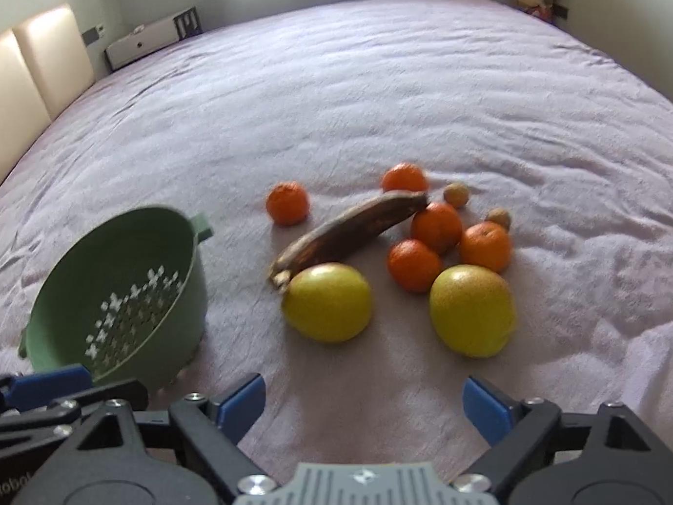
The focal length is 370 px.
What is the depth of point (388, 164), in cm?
41.2
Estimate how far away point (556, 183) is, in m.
0.370
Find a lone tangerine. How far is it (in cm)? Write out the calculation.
Position in the image: (287, 202)
Endpoints: (265, 208), (309, 200)
Size in pixels = √((309 − 265)² + (208 − 200)²) = 45 px
True size ≈ 4.6 cm
Depth = focal length × true size / size in pixels = 370 × 4.6 / 45 = 37.8 cm
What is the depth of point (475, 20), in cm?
86.0
